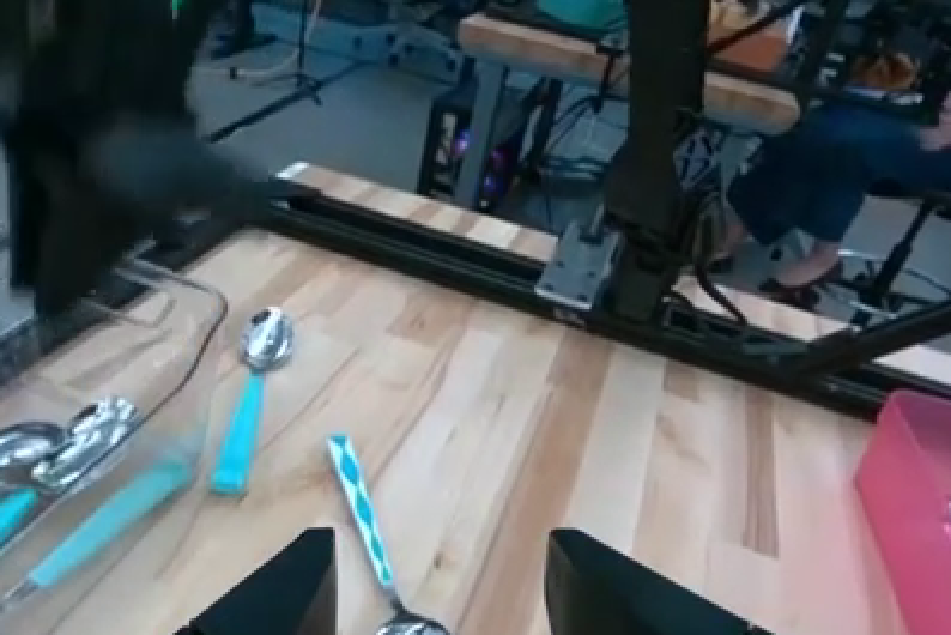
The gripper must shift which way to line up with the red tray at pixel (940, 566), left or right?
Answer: right
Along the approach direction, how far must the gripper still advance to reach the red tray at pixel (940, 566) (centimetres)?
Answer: 28.0
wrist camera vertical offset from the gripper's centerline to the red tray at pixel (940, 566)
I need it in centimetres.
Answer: 16.2 down
